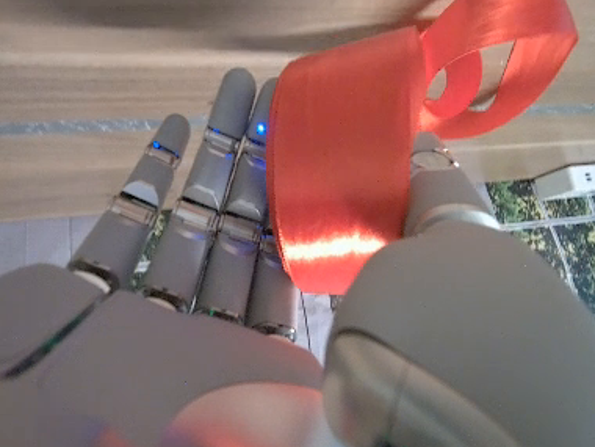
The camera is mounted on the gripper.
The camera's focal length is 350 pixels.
Input: Report the depth value at the point at (564, 72). Use inches.
Output: Somewhere near 13.8 inches.
Input: I need to know which of the point at (235, 38) and the point at (44, 207) is farther from the camera.
Output: The point at (44, 207) is farther.
Input: How far is the point at (74, 137) from me, looking through this camera? Use inches.
Output: It's roughly 11.5 inches from the lens.
Input: What distance separates the point at (384, 10) from the camera? Use inches.
Output: The point at (384, 10) sits about 8.9 inches away.
Input: Find the distance between the point at (94, 90) and the camera. Use inches.
Output: The depth is 9.4 inches.
Input: What's the distance from my viewpoint to the point at (392, 19)? Use inches.
Output: It's about 9.2 inches away.
Input: Quick check: how far is the point at (384, 10) from the point at (564, 72)? Use inches.
Output: About 9.1 inches.
